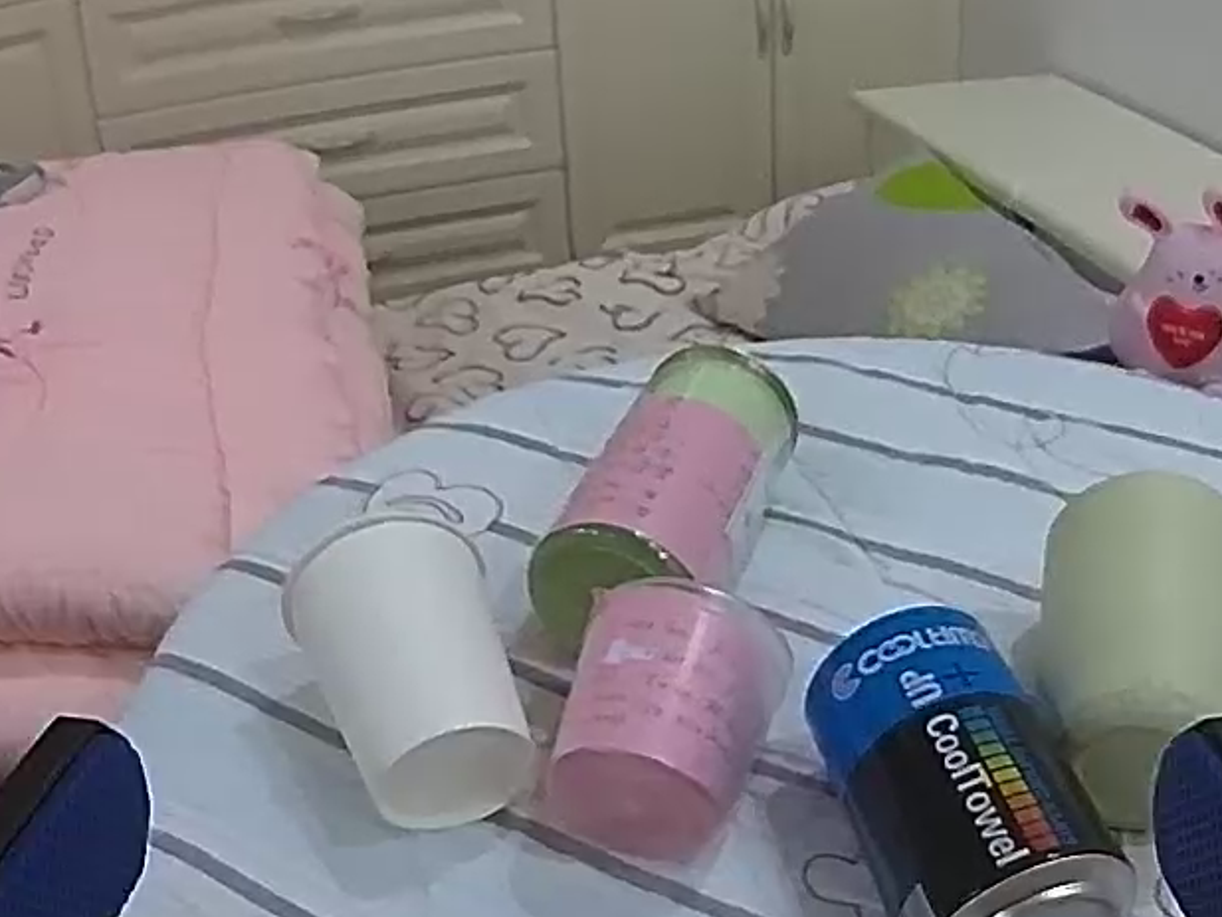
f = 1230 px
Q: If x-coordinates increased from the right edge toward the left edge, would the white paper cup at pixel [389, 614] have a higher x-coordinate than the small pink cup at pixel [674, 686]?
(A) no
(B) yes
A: (B)
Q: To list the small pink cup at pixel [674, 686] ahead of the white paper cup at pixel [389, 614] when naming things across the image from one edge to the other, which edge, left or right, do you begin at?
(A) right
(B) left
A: (A)
